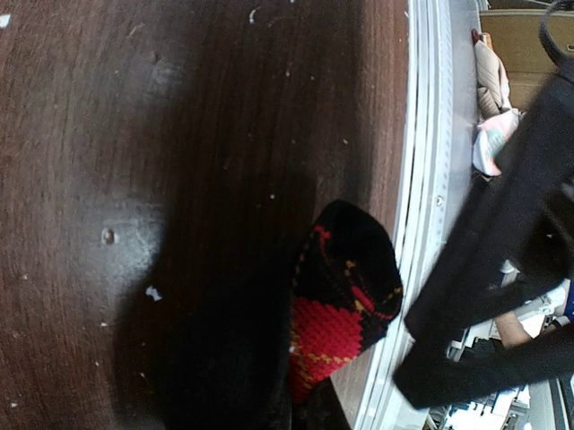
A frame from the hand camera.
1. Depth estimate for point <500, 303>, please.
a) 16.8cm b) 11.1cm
b
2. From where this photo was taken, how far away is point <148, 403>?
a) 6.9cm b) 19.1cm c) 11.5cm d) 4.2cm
a
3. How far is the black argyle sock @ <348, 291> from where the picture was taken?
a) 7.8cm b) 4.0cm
a
